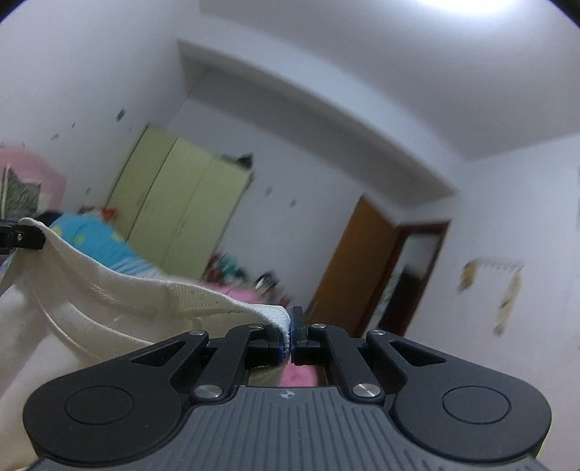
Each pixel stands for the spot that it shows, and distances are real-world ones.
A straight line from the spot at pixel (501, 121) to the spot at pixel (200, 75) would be 2.80 metres long.
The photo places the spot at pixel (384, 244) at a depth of 2.57 metres.
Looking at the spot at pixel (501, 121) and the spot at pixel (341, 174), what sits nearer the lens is the spot at pixel (501, 121).
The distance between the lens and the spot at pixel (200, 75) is 2.28 metres.
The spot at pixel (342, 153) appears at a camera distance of 2.53 metres.
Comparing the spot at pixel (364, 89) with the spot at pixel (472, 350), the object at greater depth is the spot at pixel (364, 89).
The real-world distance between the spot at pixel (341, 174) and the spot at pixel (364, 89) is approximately 0.89 metres.
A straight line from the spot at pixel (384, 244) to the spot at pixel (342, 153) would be 0.99 metres long.
